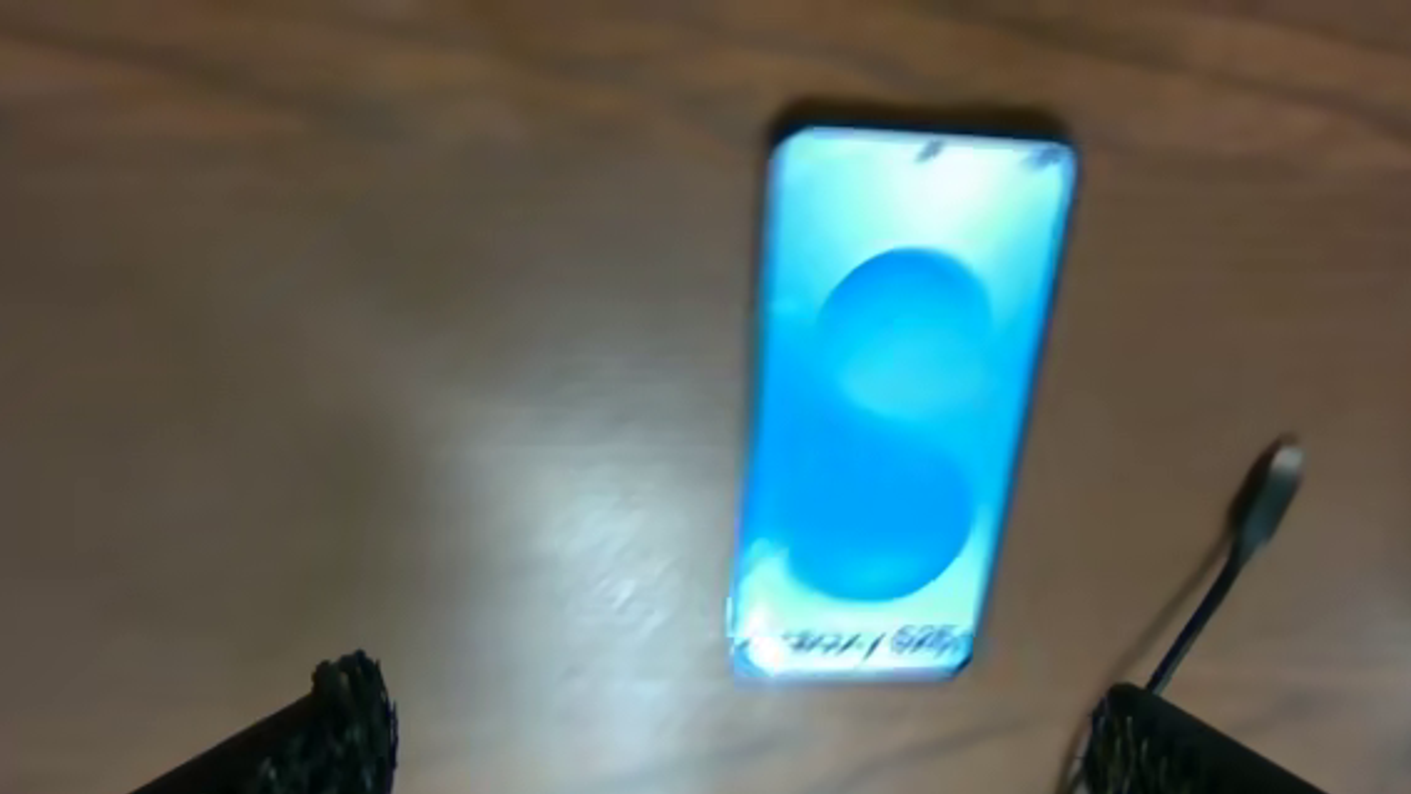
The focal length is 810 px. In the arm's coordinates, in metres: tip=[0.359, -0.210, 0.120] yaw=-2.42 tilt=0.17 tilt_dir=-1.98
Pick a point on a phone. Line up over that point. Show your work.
Phone: at (914, 220)
Going straight down, the gripper lands at: (663, 395)
Error right in the image ≈ 0.060 m
Error up in the image ≈ 0.046 m
Image right, in the arm's axes = (cos(yaw), sin(yaw)) = (cos(-2.42), sin(-2.42)) = (-0.751, -0.661)
Image up, in the arm's axes = (-sin(yaw), cos(yaw)) = (0.661, -0.751)
Move = error right * image right + error up * image up = 0.060 * (-0.751, -0.661) + 0.046 * (0.661, -0.751) = (-0.015, -0.074) m
New position = tip + move = (0.359, -0.210) + (-0.015, -0.074) = (0.344, -0.284) m
Length of the move = sqrt((-0.015)^2 + (-0.074)^2) = 0.076 m
Already lined up (within 0.02 m)? 0.076 >= 0.02, so no
